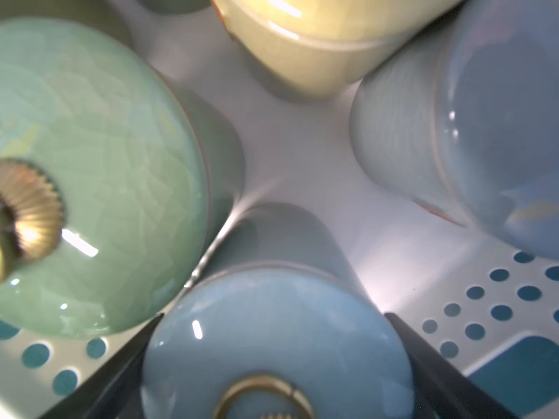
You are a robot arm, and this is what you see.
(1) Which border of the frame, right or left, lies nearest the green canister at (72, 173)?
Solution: Left
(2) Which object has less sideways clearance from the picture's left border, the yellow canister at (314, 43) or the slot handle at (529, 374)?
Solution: The yellow canister
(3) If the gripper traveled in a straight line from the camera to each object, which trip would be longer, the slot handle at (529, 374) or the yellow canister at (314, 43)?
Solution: The slot handle
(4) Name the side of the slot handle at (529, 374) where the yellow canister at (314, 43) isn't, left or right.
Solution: Right
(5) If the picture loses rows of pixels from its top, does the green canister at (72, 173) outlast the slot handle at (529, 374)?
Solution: No
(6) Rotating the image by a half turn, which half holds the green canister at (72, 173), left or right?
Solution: Right
